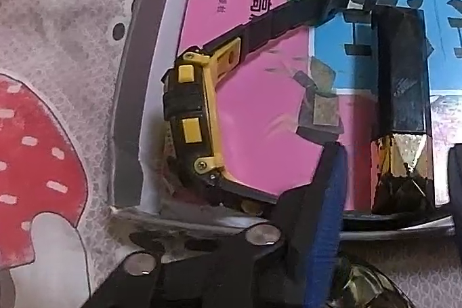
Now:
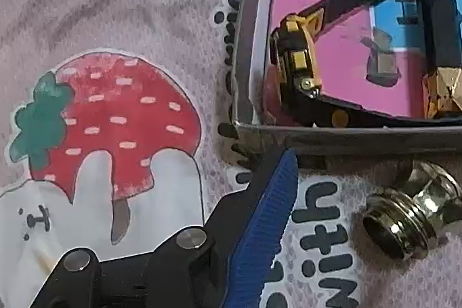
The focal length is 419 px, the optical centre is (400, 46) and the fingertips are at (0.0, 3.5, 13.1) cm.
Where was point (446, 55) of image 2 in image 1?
[406, 113]
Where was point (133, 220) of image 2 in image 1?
[18, 296]
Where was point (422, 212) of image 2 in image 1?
out of view
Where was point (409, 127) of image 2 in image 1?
[348, 231]
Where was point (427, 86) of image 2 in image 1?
[377, 157]
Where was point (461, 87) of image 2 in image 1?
[424, 163]
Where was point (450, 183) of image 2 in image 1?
[399, 298]
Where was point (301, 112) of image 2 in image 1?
[200, 193]
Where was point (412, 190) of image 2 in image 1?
[348, 306]
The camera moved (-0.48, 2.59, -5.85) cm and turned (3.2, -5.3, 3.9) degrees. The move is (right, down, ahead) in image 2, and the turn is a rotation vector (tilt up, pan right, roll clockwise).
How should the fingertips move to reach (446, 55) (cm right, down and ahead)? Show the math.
Same point in image 1: (406, 113)
Lens distortion: small
Corrected for the turn = (406, 113) rotated by (-3.2, 5.3, -3.9) degrees = (451, 136)
Shift in y = 136 - 55 = 81 px
Pixels from centre = 136 - 46 = 90 px
Depth = (focal length * move down - pixels from centre * move ahead) / shift = (419 * 2.59 - 90 * (-5.85)) / 81 = (1085.21 - (-526.5)) / 81 = 1611.71 / 81 = 19.9 cm
Right of the camera = (x - centre x) * depth / focal length = (446 - 400) * 19.9 / 419 = 2.2 cm
Down from the camera = (y - centre y) * depth / focal length = (55 - 46) * 19.9 / 419 = 0.4 cm
Offset = (right, down, depth) - fingertips = (2.2, 0.4, 19.9) - (0.0, 3.5, 13.1) = (2.2, -3.1, 6.8) cm
Between the fingers? no
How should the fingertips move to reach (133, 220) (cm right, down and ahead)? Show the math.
Same point in image 1: (18, 296)
Lens distortion: too large to triangulate
Depth: about 14.5 cm
Right of the camera: about -11.7 cm
Down from the camera: about 7.7 cm
Offset = (right, down, depth) - fingertips = (-11.7, 7.7, 14.5) - (0.0, 3.5, 13.1) = (-11.7, 4.2, 1.4) cm
Between the fingers? no
